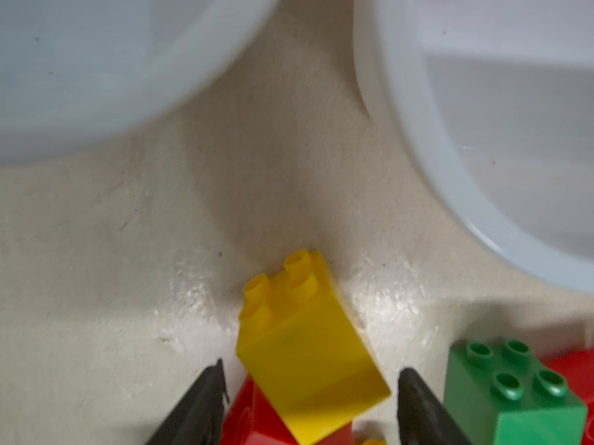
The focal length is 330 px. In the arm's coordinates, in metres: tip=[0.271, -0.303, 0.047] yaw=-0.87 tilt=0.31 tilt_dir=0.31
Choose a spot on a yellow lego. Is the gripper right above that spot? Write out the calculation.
Yellow lego: pixel (305, 356)
Going straight down, the gripper lands at: (308, 383)
Error right in the image ≈ -0.001 m
Error up in the image ≈ 0.008 m
Image right, in the arm's axes = (cos(yaw), sin(yaw)) = (cos(-0.87), sin(-0.87)) = (0.645, -0.764)
Image up, in the arm's axes = (-sin(yaw), cos(yaw)) = (0.764, 0.645)
Move = error right × image right + error up × image up = -0.001 × (0.645, -0.764) + 0.008 × (0.764, 0.645) = (0.005, 0.006) m
New position = tip + move = (0.271, -0.303) + (0.005, 0.006) = (0.276, -0.297) m
Length of the move = √(0.005² + 0.006²) = 0.008 m
Lined up (within 0.02 m)? 0.008 < 0.02, so yes
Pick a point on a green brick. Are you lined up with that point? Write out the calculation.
Green brick: pixel (511, 403)
Going straight down, the gripper lands at: (308, 383)
Error right in the image ≈ 0.070 m
Error up in the image ≈ -0.016 m
Image right, in the arm's axes = (cos(yaw), sin(yaw)) = (cos(-0.87), sin(-0.87)) = (0.645, -0.764)
Image up, in the arm's axes = (-sin(yaw), cos(yaw)) = (0.764, 0.645)
Move = error right × image right + error up × image up = 0.070 × (0.645, -0.764) + (-0.016) × (0.764, 0.645) = (0.033, -0.064) m
New position = tip + move = (0.271, -0.303) + (0.033, -0.064) = (0.304, -0.367) m
Length of the move = √(0.033² + (-0.064)²) = 0.072 m
Lined up (within 0.02 m)? 0.072 ≥ 0.02, so no
